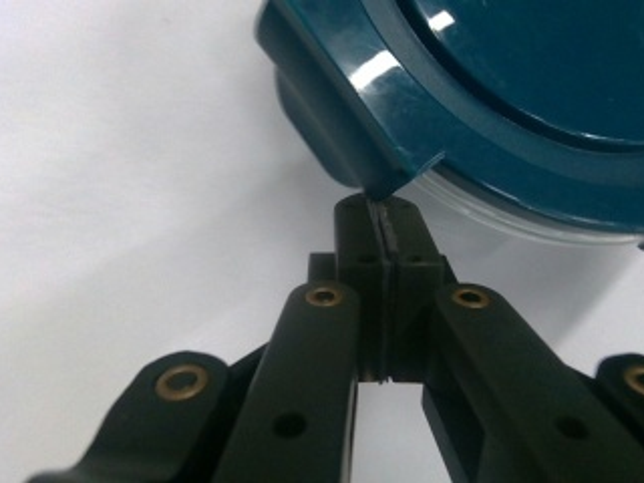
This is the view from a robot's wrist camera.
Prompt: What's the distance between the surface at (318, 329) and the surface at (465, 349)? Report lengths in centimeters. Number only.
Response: 2.3

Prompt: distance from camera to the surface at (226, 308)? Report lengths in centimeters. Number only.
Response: 13.8

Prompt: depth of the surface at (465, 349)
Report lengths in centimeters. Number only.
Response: 6.4

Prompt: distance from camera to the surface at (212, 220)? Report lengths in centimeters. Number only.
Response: 14.3

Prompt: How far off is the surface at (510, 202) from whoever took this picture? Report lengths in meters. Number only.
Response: 0.080

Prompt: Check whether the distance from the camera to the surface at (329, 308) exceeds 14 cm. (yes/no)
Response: no

